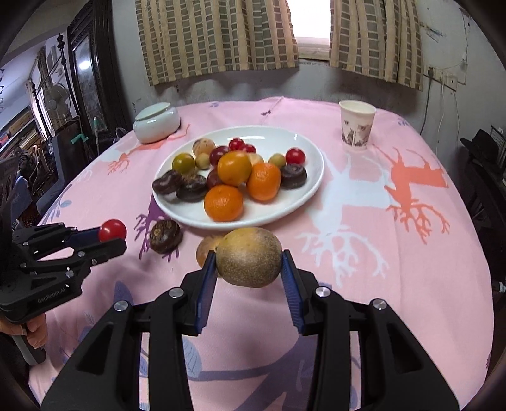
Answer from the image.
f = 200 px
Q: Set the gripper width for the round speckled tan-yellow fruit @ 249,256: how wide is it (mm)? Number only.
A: 38
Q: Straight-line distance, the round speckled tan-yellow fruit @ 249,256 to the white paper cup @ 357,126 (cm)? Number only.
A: 31.0
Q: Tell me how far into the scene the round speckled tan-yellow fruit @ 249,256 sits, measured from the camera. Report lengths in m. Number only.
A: 0.104
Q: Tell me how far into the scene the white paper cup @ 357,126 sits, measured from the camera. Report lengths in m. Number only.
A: 0.284
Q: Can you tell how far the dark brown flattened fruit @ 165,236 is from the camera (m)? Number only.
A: 0.206
